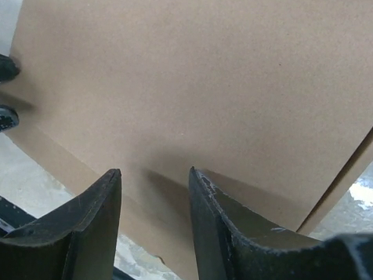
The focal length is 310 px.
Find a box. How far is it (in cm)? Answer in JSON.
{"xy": [213, 72], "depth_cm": 14.4}
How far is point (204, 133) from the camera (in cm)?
14.9
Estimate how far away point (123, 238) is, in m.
0.232
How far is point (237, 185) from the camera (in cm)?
14.5
